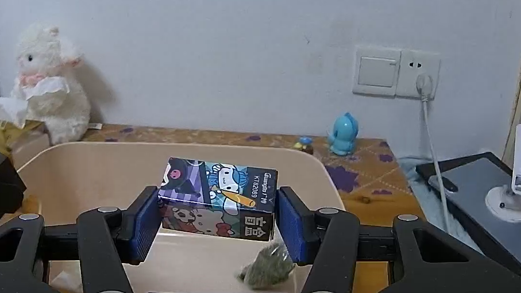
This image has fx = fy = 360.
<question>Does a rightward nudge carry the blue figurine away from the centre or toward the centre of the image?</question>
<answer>Away from the centre</answer>
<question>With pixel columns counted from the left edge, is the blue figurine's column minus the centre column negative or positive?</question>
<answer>Positive</answer>
